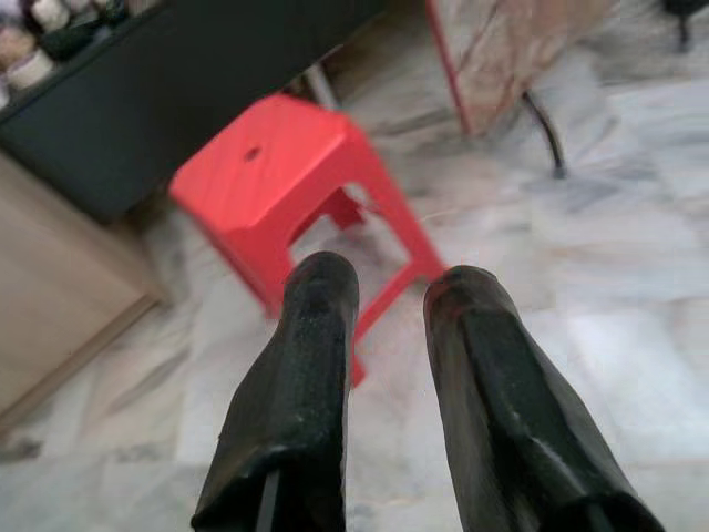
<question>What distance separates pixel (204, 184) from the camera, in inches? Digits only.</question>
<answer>30.0</answer>
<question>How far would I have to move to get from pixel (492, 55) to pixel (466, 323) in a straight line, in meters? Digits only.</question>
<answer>0.802</answer>
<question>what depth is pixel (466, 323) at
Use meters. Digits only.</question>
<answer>0.074</answer>
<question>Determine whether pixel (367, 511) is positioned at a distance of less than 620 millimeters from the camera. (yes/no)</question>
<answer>No.</answer>
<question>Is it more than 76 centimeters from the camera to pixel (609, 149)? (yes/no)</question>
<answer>Yes.</answer>
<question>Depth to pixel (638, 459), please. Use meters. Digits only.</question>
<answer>0.697</answer>
